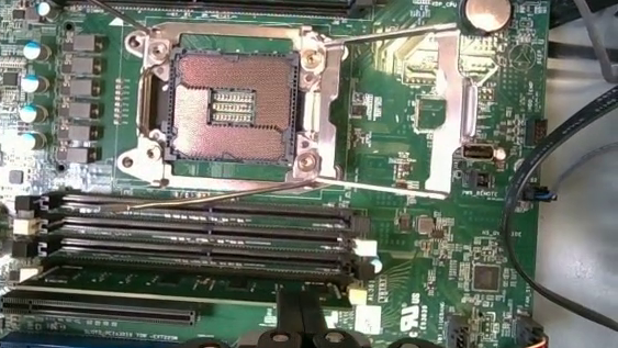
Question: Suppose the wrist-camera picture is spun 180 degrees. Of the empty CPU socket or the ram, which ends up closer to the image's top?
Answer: the ram

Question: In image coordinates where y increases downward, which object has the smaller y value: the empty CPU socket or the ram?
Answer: the empty CPU socket

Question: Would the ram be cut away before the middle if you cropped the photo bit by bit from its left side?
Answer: yes

